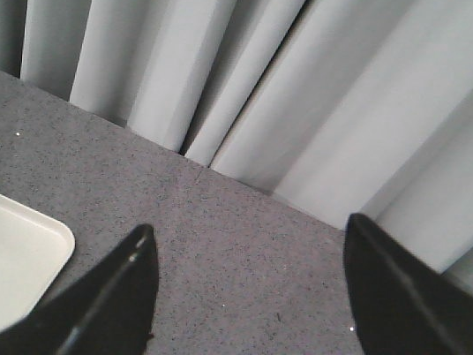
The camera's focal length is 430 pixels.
1. How far do the fingertips need to slide left or right to match up with the plate located at [12, 257]?
Left by 25.2 centimeters
2. At what distance from the camera does the plate located at [12, 257] appear?
About 46.1 centimeters
3. Work out whether, in its camera frame, the gripper shifts up or down to point straight at the plate located at [12, 257].
Down
